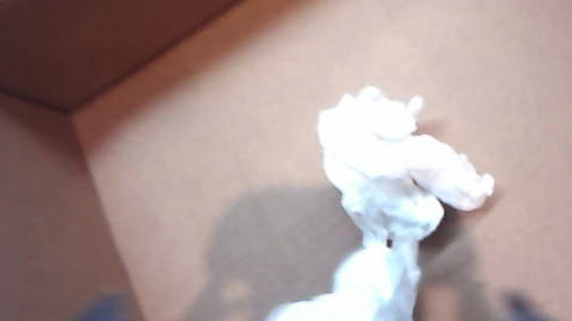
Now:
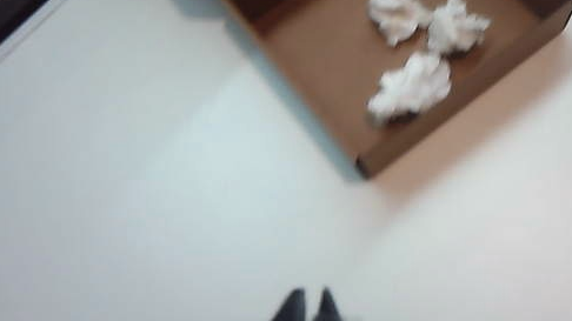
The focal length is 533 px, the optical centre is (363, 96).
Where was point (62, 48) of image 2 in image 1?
out of view
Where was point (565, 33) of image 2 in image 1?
out of view
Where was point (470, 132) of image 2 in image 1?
out of view
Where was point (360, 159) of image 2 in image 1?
out of view
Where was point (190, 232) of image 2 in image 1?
out of view
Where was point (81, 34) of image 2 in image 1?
out of view
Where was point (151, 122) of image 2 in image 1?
out of view
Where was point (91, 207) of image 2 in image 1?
out of view
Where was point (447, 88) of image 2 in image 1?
out of view
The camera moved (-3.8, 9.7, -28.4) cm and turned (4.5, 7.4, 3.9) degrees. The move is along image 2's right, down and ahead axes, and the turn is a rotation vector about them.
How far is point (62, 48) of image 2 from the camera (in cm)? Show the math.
Match in image 1: out of view, so can't triangulate
Depth: about 49.9 cm
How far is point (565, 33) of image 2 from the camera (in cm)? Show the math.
Match in image 1: out of view, so can't triangulate
Depth: about 43.3 cm
